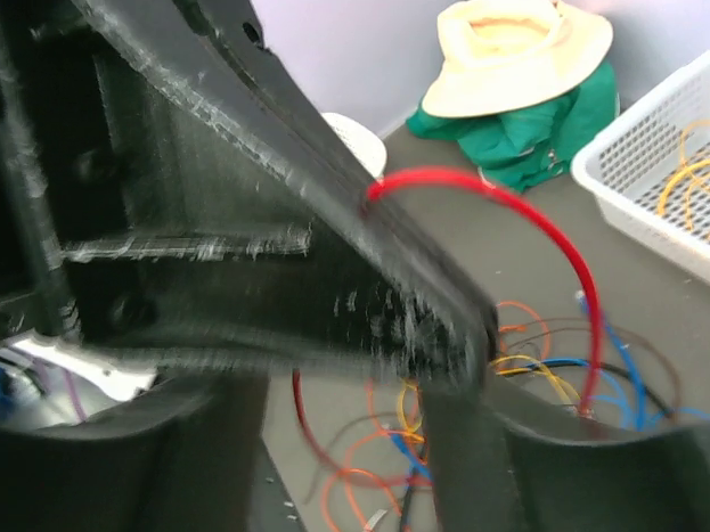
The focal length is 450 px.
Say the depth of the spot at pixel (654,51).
61.3 centimeters
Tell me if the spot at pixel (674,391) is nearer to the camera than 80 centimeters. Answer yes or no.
yes
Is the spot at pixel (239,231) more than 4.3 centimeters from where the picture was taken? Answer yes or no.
yes
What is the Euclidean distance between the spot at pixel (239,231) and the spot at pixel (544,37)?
63.9 centimeters
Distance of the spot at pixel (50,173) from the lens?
7.9 centimeters
